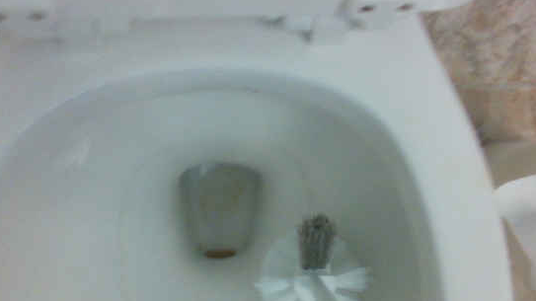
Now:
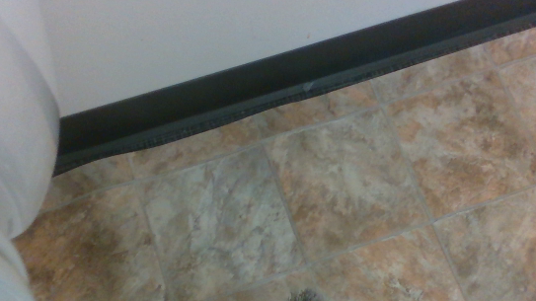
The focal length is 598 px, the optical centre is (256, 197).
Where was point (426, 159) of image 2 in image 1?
out of view
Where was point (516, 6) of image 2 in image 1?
out of view
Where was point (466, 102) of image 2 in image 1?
out of view
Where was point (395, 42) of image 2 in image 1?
out of view
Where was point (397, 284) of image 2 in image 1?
out of view
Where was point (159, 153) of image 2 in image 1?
out of view
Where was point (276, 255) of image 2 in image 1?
[523, 64]
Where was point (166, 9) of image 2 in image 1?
out of view
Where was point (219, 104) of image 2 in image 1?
out of view
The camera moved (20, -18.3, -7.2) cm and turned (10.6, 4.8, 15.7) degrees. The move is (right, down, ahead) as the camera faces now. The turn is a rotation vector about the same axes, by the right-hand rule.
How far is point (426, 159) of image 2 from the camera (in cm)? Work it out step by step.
In image 1: out of view, so can't triangulate
Depth ≈ 92.9 cm
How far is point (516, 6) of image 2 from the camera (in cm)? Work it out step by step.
In image 1: out of view, so can't triangulate
Depth ≈ 97.2 cm
